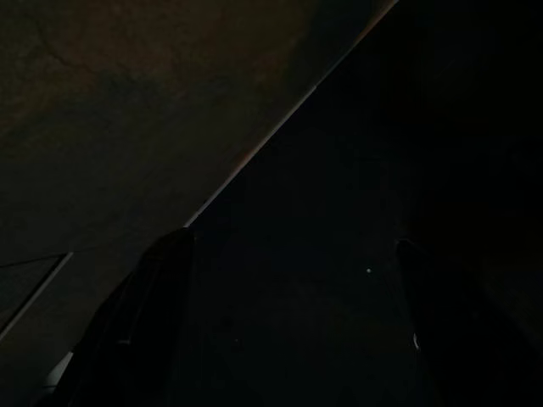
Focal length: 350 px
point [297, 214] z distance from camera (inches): 25
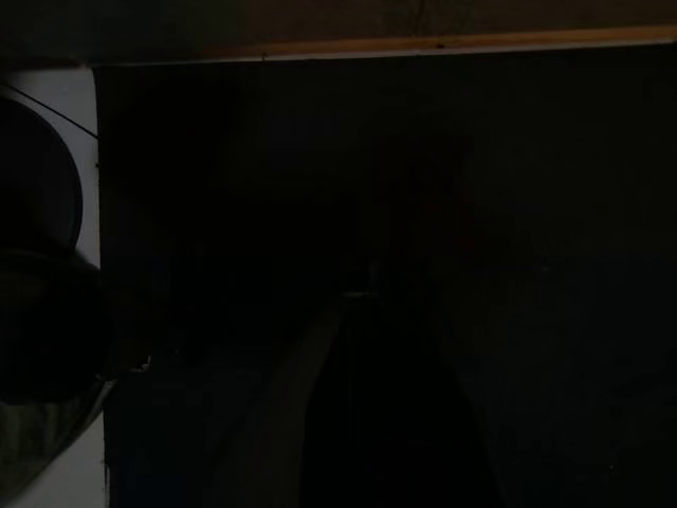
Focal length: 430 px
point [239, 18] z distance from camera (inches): 18
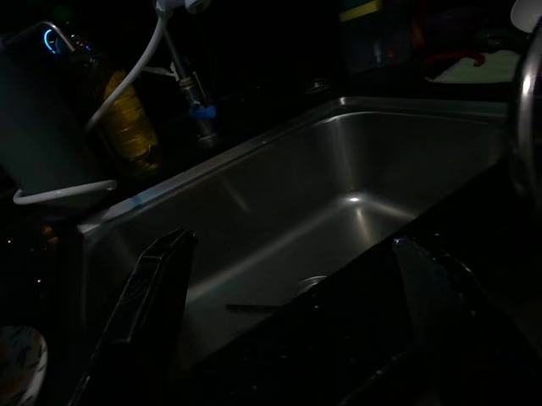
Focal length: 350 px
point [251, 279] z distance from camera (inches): 22
